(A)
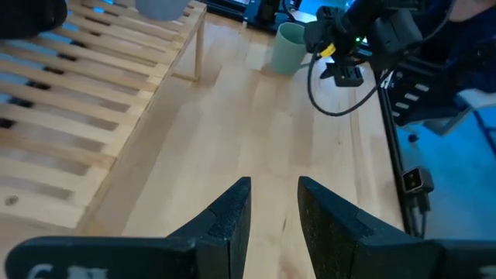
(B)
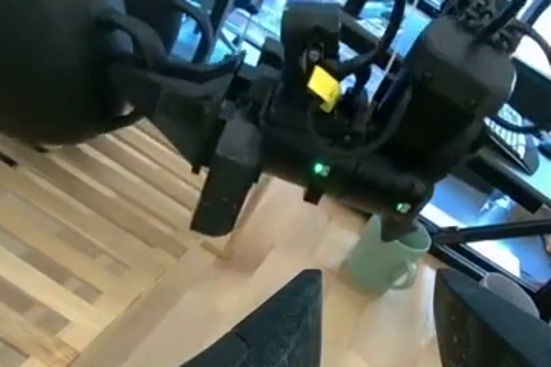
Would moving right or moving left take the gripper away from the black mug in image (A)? right
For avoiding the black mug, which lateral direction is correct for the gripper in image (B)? right
